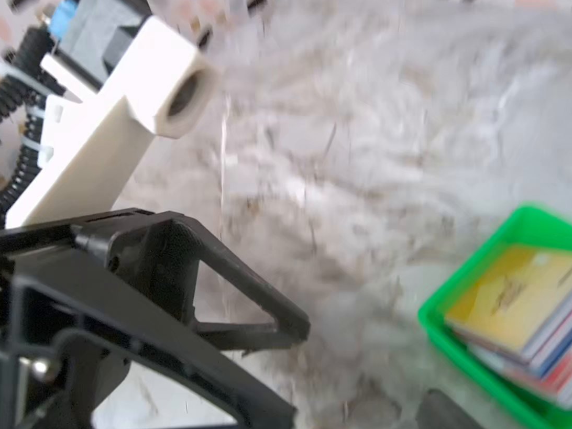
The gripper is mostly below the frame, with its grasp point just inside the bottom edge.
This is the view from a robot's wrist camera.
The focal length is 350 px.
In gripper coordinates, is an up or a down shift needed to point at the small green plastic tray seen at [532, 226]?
Down.
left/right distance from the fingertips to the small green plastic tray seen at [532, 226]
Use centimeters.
21.5 cm to the right.
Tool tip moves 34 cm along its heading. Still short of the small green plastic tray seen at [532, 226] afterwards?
Nope
